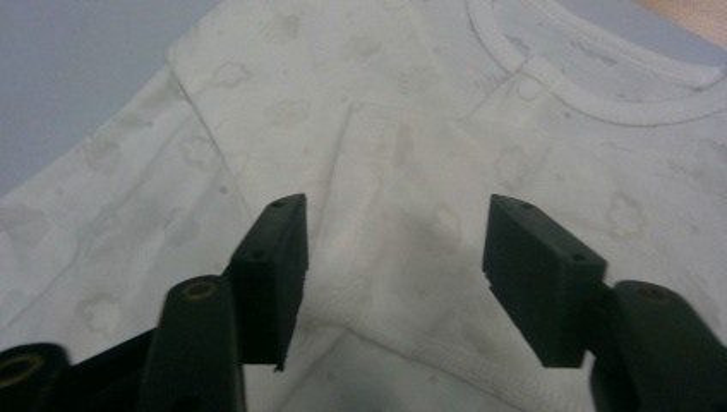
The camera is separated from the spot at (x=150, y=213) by 0.147 m.
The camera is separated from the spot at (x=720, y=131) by 0.143 m.
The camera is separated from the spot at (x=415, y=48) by 0.165 m.
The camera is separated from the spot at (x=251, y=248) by 0.073 m.
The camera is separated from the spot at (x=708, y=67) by 0.154 m.
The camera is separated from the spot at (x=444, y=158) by 0.143 m.
